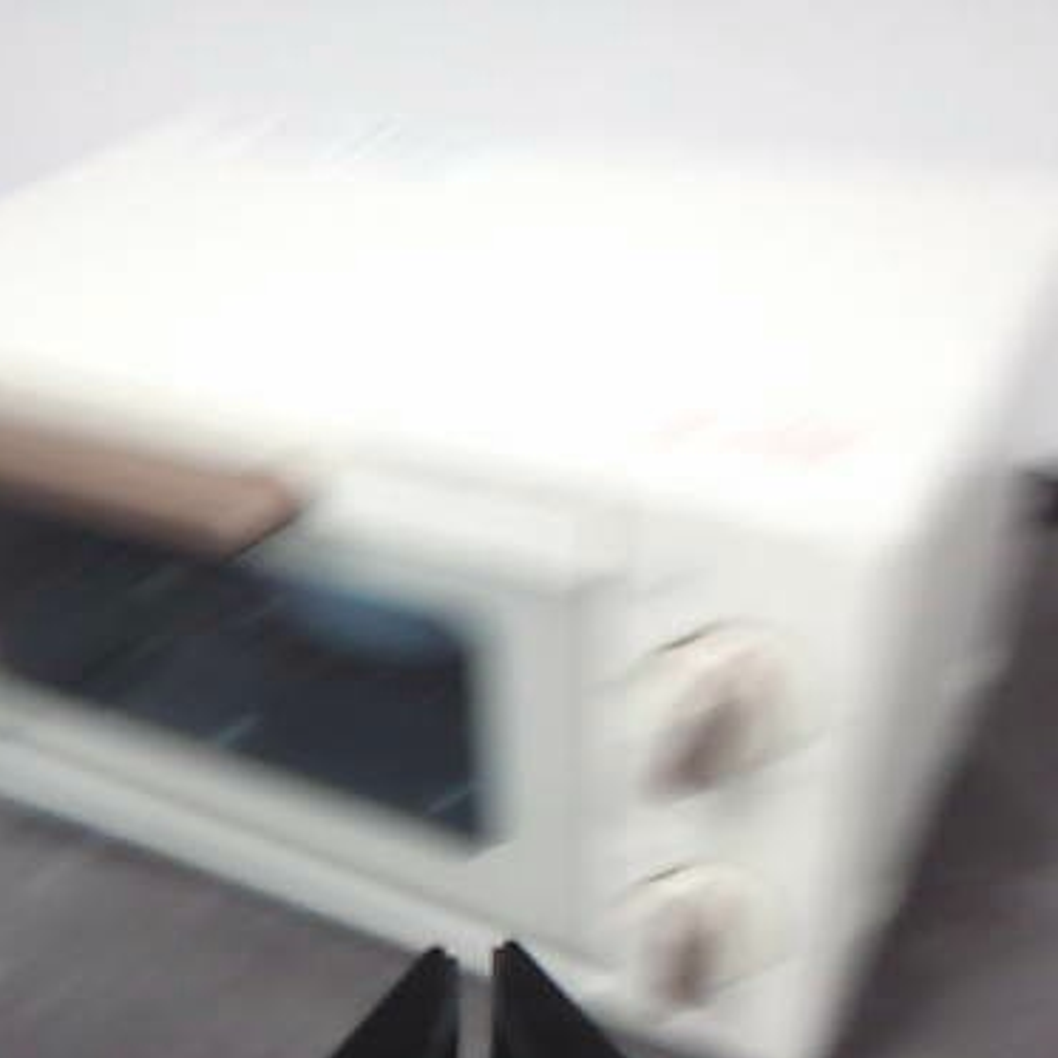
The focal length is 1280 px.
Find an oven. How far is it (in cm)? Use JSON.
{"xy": [446, 537], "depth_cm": 31.1}
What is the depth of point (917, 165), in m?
0.602
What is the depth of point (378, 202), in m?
0.437
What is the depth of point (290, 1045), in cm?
41.8
